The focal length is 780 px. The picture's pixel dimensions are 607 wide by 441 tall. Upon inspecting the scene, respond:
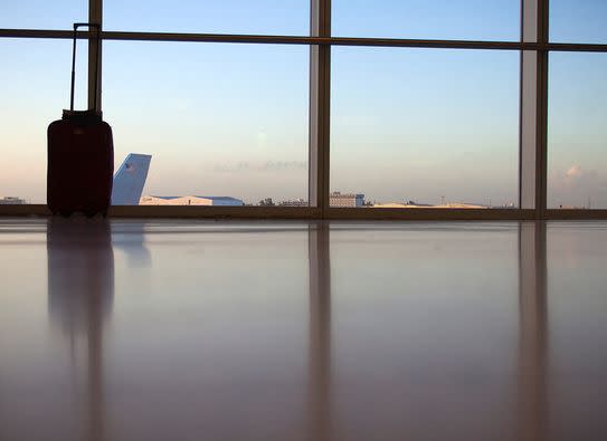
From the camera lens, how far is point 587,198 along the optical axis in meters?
5.21

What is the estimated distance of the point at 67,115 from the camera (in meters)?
3.99

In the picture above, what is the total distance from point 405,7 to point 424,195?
1.25 m

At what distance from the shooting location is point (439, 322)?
0.51 meters

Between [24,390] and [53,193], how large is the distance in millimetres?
3812

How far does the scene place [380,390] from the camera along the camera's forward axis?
30cm

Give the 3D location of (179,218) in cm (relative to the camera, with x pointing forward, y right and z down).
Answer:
(474, -75, -1)

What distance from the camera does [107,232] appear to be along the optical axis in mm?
2168

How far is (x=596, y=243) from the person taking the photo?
1805mm

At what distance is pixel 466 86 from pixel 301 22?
1.17 meters

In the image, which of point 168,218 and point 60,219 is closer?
point 60,219

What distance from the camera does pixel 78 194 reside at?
3929 millimetres

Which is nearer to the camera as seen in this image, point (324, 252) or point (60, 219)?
point (324, 252)

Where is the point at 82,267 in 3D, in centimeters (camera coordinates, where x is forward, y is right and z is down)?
(97, -27, 6)

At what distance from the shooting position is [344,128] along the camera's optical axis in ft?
16.4

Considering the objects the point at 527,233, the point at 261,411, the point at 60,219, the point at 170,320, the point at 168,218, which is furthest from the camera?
the point at 168,218

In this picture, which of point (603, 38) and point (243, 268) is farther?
point (603, 38)

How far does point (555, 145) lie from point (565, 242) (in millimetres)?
3553

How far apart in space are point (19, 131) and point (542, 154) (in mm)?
3349

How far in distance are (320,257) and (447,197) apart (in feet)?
13.4

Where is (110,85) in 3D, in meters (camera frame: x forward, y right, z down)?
(4.85, -1.20, -0.84)

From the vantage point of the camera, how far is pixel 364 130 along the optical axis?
16.6 feet

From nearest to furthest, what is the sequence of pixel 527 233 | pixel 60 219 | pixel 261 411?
1. pixel 261 411
2. pixel 527 233
3. pixel 60 219
